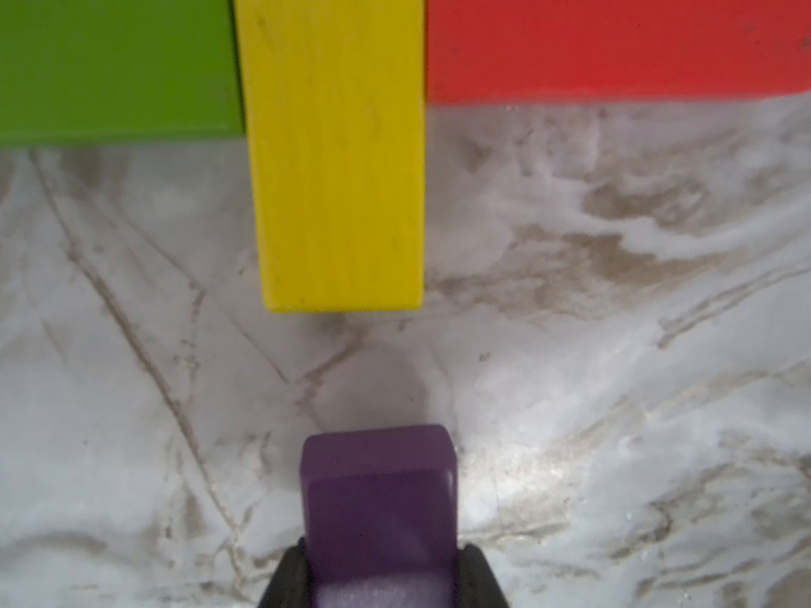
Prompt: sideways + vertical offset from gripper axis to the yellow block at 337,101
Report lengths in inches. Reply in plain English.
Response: To line the gripper up with the yellow block at 337,101 in its own frame, it should move 0.3 inches left and 3.3 inches up.

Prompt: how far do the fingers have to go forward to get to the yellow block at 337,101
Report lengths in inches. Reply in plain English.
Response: Measured along the approach axis, the fingertips are short of the yellow block at 337,101 by 0.6 inches.

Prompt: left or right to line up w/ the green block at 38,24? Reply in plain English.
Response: Relative to the end effector, the green block at 38,24 falls on the left.

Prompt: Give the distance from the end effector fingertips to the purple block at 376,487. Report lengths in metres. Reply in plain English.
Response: Distance from the claw tips to the purple block at 376,487 is estimated at 0.023 metres.

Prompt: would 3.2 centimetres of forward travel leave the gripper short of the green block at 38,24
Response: no

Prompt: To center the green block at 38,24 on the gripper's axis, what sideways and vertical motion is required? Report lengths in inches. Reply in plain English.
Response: To line the gripper up with the green block at 38,24 in its own frame, it should move 2.1 inches left and 3.7 inches up.

